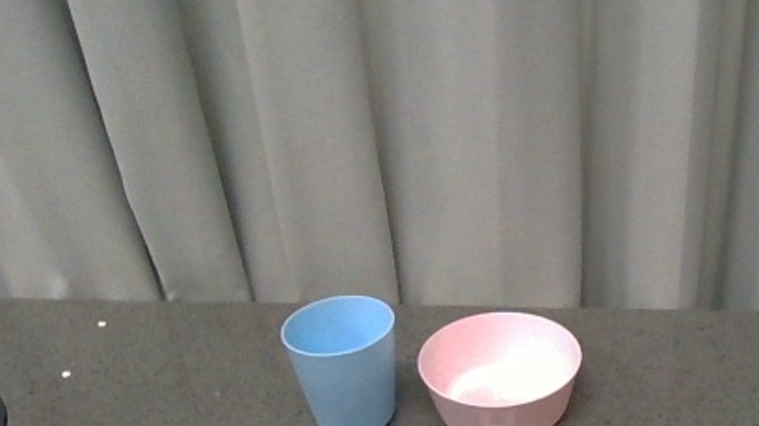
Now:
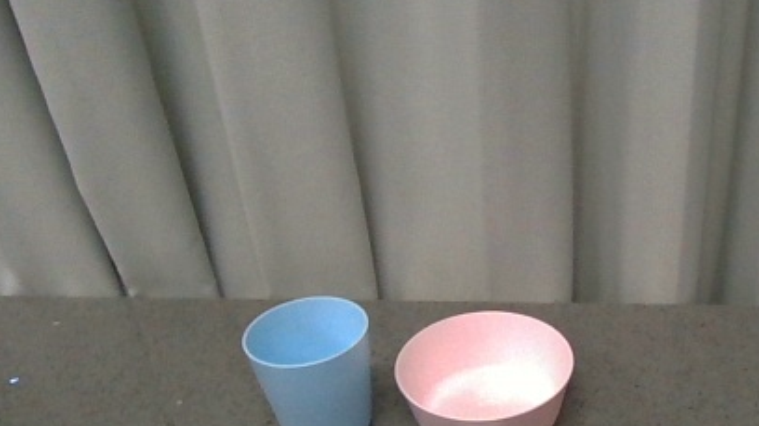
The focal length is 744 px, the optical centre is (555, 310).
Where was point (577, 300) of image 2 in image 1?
[585, 305]
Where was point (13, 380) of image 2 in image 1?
[65, 373]
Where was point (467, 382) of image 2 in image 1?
[484, 374]
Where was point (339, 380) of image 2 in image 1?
[368, 370]
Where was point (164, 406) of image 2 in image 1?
[204, 397]
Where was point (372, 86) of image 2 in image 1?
[398, 105]
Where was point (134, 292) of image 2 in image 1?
[173, 297]
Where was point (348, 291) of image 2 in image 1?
[374, 293]
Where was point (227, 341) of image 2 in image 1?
[260, 340]
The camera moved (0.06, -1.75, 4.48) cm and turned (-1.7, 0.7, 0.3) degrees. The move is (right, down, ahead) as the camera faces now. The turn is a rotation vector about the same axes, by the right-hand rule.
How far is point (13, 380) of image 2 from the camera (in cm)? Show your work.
Match in image 1: (65, 373)
Lens distortion: small
Corrected for the turn = (65, 373) rotated by (1.7, -0.7, -0.3) degrees = (53, 354)
Shift in x = 53 - 13 = 40 px
Pixels from centre = 53 - 555 = -502 px
Depth = (focal length * move right - pixels from centre * move ahead) / shift = (744 * 0.06 - (-502) * 4.48) / 40 = (44.64 - (-2248.96)) / 40 = 2293.6 / 40 = 57.3 cm
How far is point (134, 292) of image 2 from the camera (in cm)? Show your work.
Match in image 1: (173, 297)
Lens distortion: small
Corrected for the turn = (173, 297) rotated by (1.7, -0.7, -0.3) degrees = (161, 277)
Shift in x = 161 - 134 = 27 px
Pixels from centre = 161 - 555 = -394 px
Depth = (focal length * move right - pixels from centre * move ahead) / shift = (744 * 0.06 - (-394) * 4.48) / 27 = (44.64 - (-1765.12)) / 27 = 1809.76 / 27 = 67.0 cm
